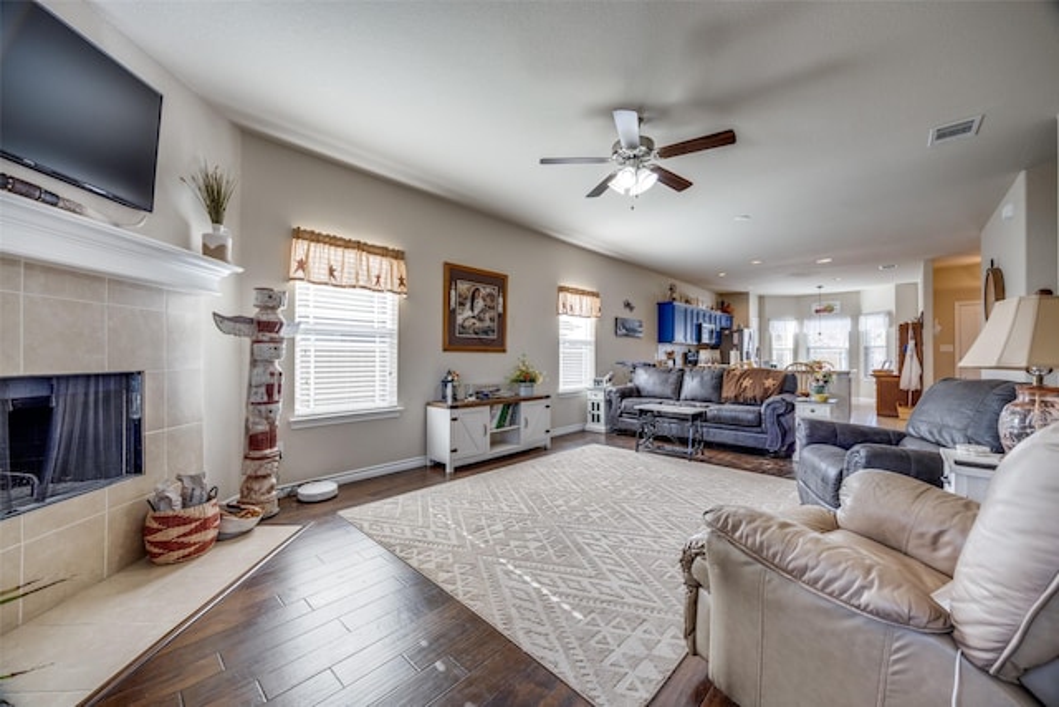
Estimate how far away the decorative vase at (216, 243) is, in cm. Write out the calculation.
Edges: (220, 224), (220, 261)
Actual span ≈ 24.1 cm
Span in pixels = 261 - 224 = 37 px
Focal length ≈ 410 px
Depth = focal length · actual span / span in pixels = 410 · 24.1 / 37 = 267.1 cm
